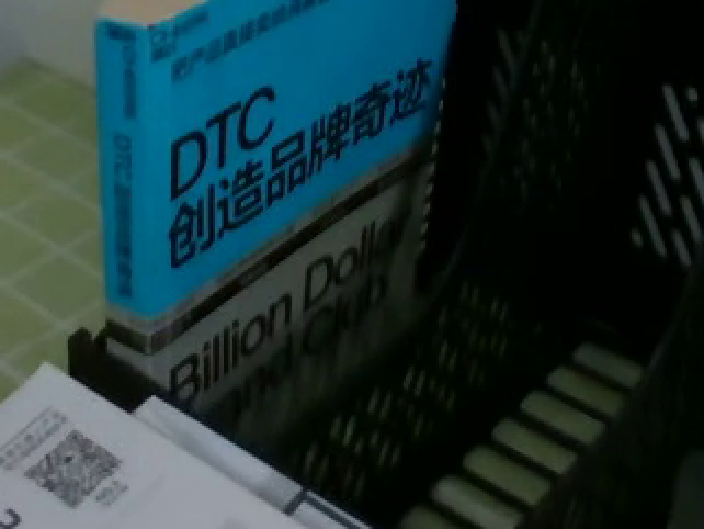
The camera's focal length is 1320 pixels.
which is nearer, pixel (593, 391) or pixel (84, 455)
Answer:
pixel (84, 455)
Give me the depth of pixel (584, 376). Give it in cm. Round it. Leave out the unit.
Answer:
63
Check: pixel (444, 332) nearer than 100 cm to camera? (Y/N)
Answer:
Y
